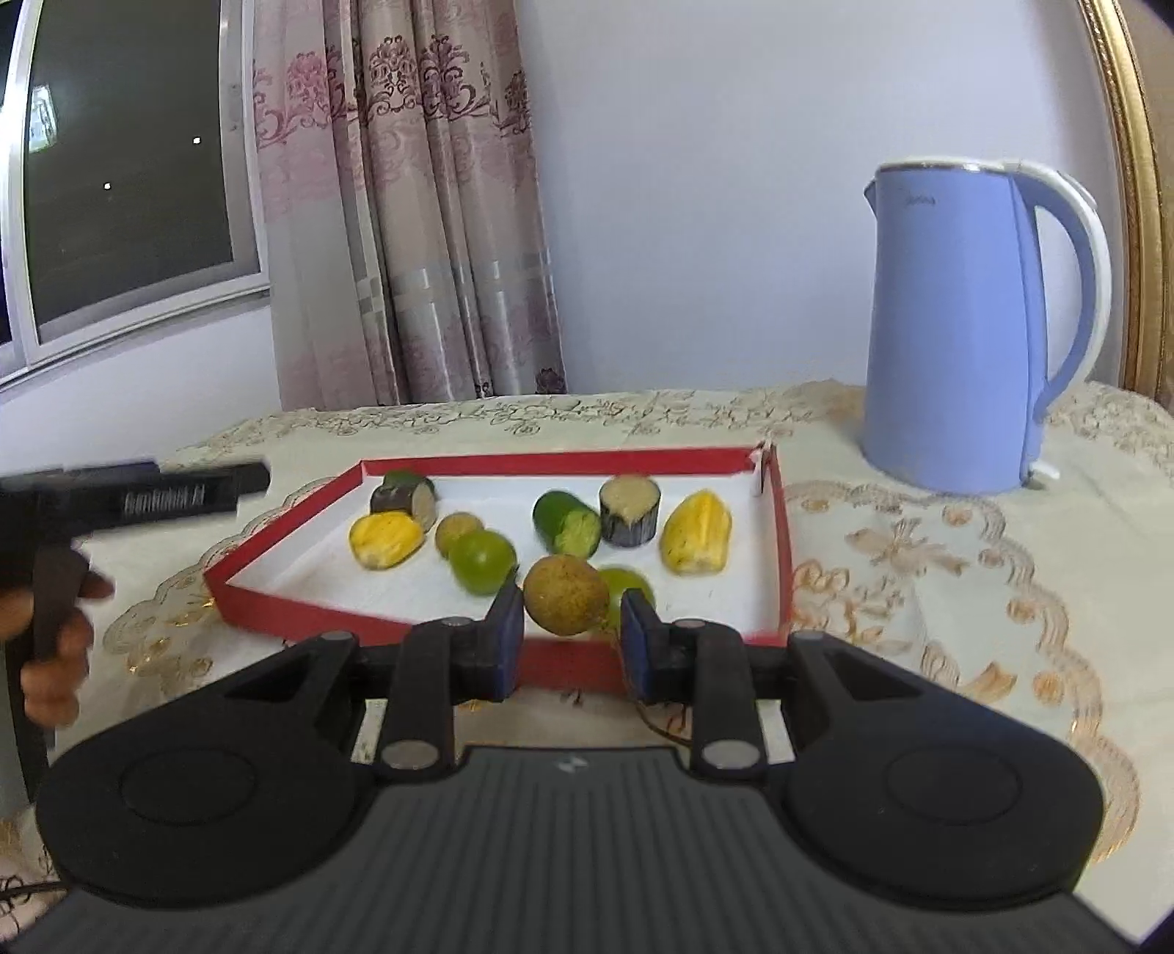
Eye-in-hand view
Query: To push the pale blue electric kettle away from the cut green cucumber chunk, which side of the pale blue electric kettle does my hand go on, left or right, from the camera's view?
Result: left
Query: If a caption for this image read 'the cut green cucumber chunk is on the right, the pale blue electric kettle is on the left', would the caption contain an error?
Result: yes
